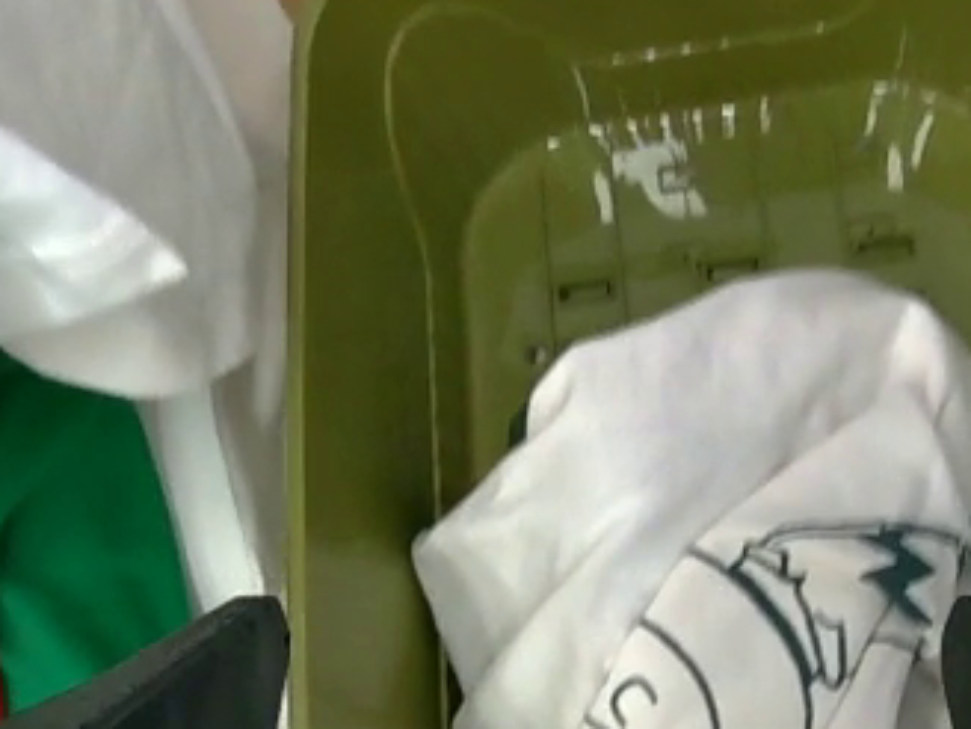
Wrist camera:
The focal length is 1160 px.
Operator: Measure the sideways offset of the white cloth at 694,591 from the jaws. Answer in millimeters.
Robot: It's 22 millimeters right.
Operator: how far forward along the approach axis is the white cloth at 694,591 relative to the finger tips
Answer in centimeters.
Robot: 10.6 centimeters ahead.
